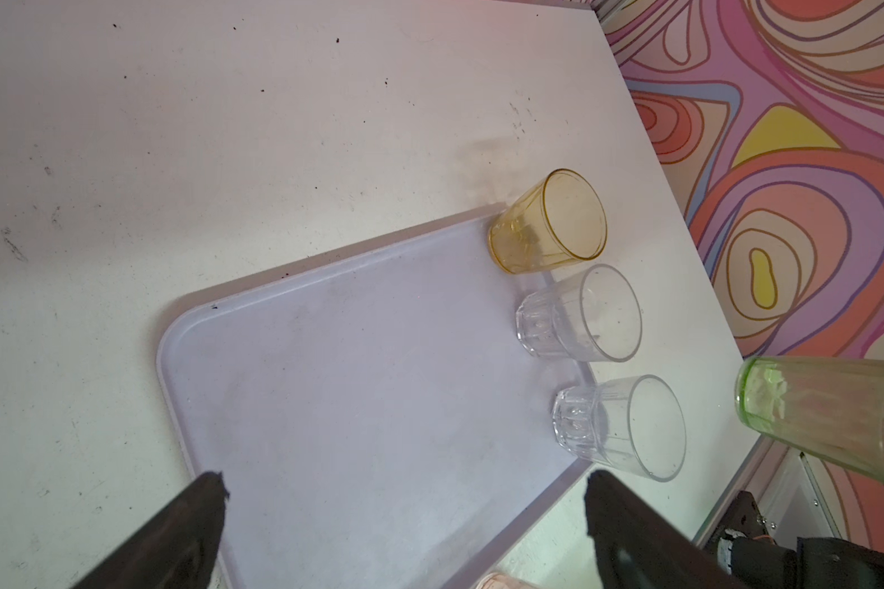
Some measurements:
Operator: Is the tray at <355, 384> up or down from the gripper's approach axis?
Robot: down
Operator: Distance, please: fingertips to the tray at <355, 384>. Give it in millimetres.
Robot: 218 mm
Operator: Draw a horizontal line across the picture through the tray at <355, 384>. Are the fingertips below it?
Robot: yes
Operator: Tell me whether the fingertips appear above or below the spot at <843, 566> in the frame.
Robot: above
